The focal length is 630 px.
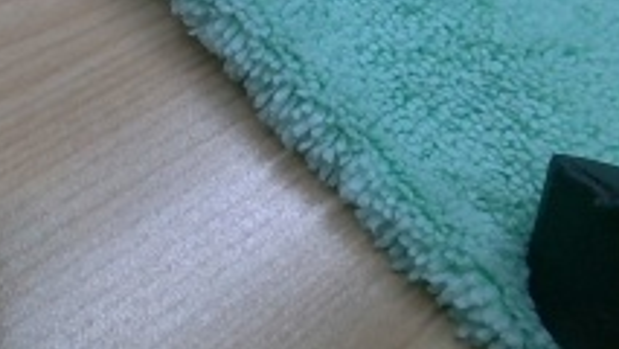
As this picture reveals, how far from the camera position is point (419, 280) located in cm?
9.8

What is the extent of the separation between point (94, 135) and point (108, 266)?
0.024m

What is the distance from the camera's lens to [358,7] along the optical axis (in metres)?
0.112

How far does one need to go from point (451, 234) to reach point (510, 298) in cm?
1.2

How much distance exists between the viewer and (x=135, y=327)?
0.091 metres

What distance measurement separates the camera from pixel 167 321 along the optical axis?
9.3 cm

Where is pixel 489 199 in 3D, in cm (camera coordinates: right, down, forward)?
(2.6, 0.4, 10.1)

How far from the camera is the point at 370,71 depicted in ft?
0.349

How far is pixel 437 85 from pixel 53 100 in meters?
0.065

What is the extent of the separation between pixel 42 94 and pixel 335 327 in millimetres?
63

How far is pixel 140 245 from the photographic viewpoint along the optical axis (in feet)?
0.317

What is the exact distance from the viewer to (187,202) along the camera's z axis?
102mm

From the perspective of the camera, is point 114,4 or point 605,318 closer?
point 605,318

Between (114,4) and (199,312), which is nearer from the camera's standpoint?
(199,312)

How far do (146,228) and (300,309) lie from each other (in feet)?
0.090

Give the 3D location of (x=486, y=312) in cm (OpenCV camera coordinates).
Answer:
(2.4, 1.9, 9.2)

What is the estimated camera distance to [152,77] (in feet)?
0.363

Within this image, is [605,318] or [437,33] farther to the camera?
[437,33]

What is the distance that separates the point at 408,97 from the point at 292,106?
0.019m

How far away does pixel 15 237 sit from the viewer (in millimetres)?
93

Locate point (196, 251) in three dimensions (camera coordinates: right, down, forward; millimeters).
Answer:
(-18, 12, 98)
